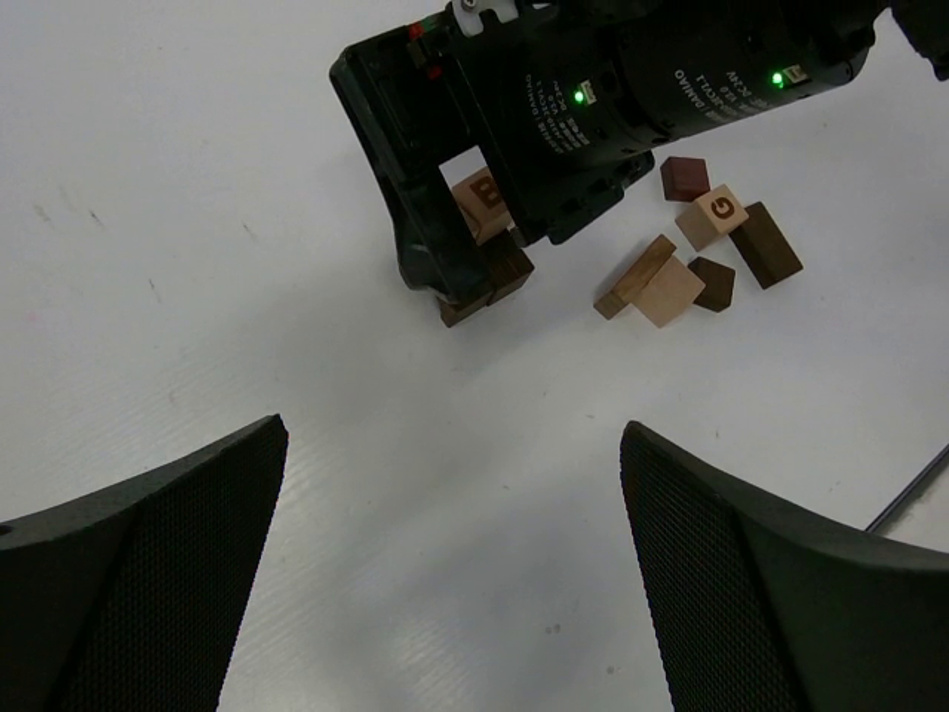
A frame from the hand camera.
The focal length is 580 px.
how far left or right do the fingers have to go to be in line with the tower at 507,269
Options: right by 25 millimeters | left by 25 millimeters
right by 25 millimeters
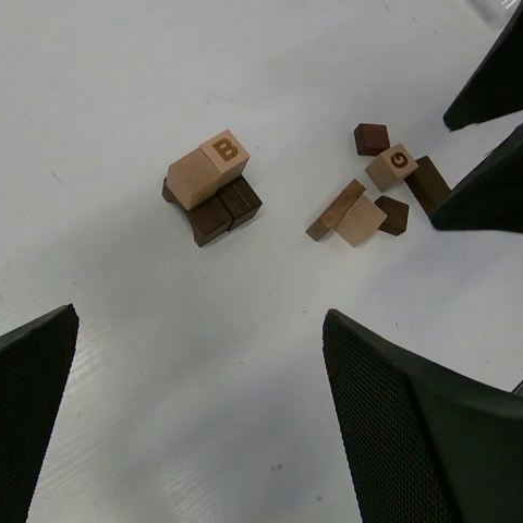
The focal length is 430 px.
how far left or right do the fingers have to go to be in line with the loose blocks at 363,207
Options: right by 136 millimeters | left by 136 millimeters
right by 136 millimeters
